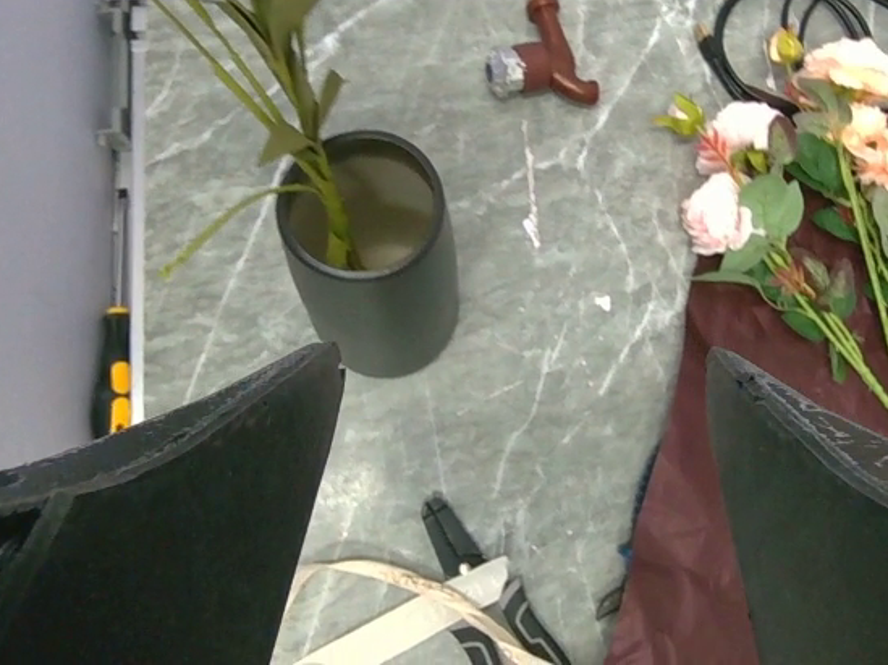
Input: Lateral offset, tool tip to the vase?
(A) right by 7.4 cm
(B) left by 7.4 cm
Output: B
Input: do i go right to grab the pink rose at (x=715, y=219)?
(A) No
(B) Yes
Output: B
